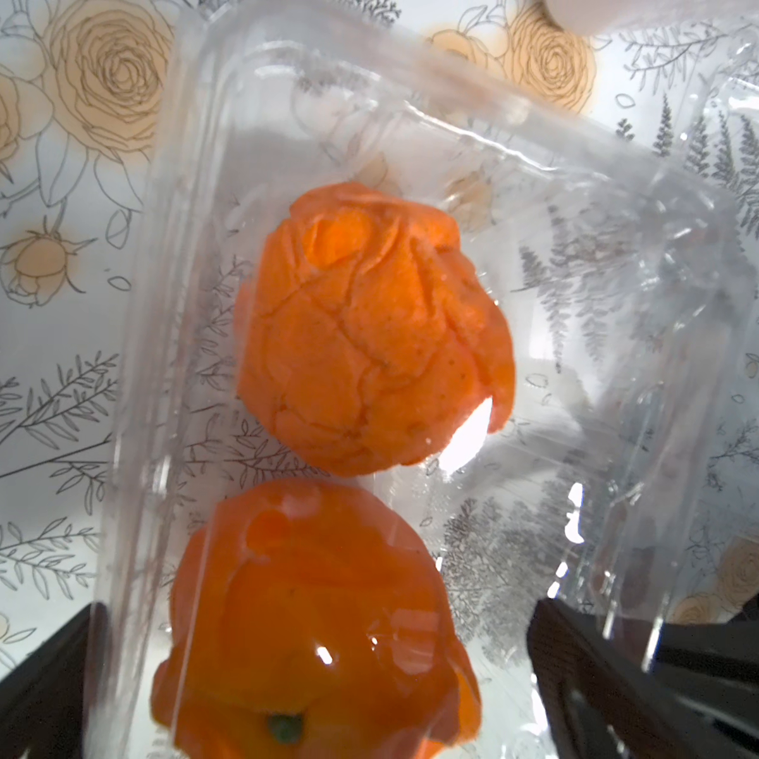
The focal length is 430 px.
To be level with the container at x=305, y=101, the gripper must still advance 93 millimeters.
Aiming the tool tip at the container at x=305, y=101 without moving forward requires 4 millimeters left and 100 millimeters up.
